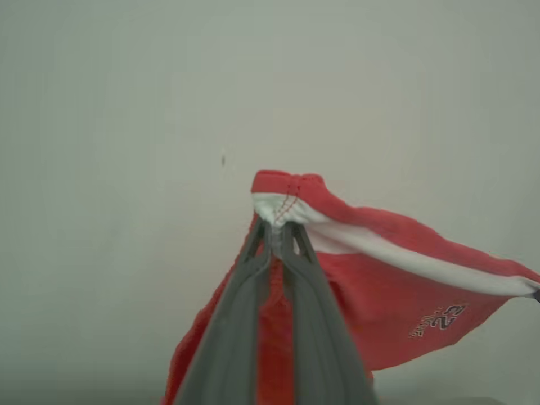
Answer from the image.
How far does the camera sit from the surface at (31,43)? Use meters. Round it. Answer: About 0.23 meters.
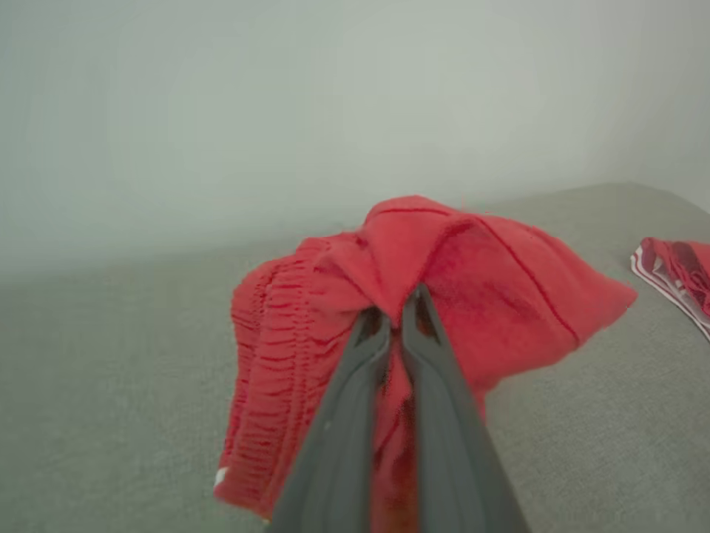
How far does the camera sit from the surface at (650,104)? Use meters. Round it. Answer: About 0.58 meters.
